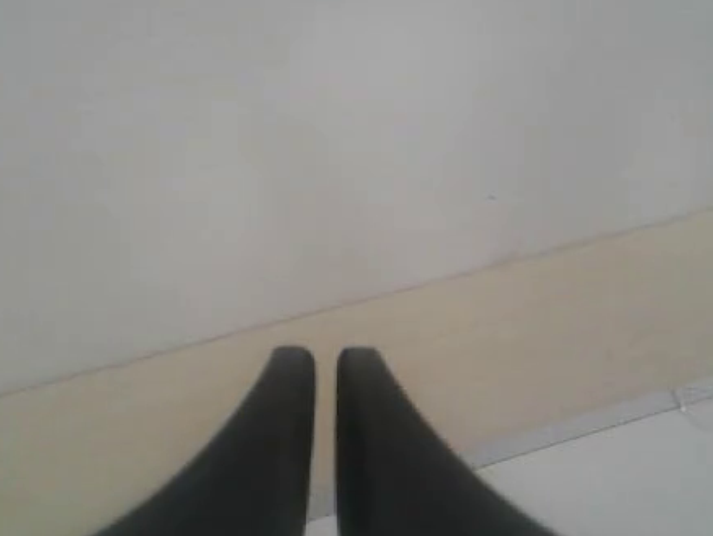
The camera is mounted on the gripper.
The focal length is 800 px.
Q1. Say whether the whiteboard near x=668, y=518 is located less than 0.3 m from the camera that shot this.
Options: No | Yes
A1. No

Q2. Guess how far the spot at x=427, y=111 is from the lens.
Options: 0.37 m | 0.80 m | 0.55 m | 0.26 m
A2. 0.55 m

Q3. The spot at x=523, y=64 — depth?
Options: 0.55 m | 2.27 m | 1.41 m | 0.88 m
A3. 0.55 m

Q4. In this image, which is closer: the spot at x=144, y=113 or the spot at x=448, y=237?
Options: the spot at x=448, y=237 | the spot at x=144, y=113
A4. the spot at x=144, y=113

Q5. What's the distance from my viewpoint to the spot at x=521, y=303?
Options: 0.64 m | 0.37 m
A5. 0.64 m

